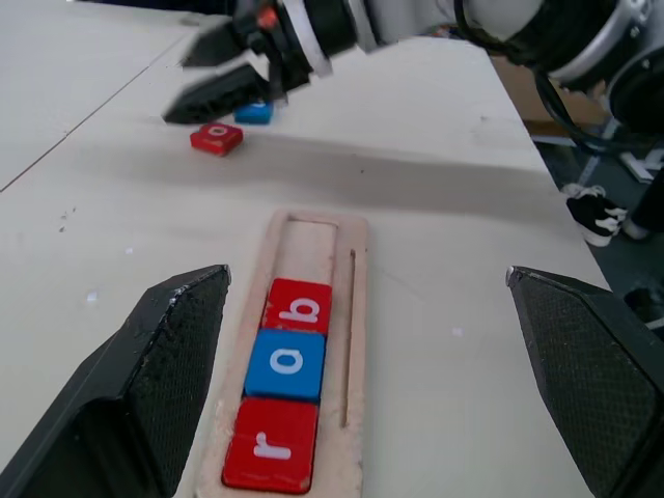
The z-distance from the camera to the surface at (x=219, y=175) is 28.9 cm.
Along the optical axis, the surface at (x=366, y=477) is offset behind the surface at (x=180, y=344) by 8.0 cm.
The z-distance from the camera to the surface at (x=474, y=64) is 50.6 cm.
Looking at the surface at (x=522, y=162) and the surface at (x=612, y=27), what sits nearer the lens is the surface at (x=612, y=27).
